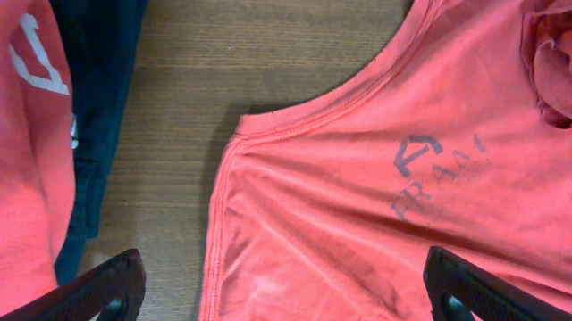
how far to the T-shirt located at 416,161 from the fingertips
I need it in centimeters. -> approximately 17.7 centimeters
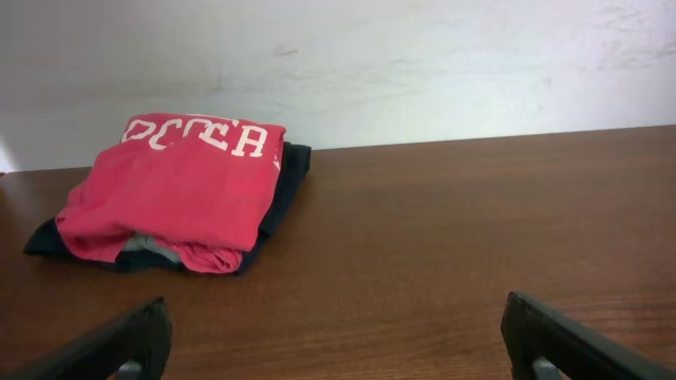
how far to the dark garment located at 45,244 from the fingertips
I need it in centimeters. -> approximately 44.4 centimeters
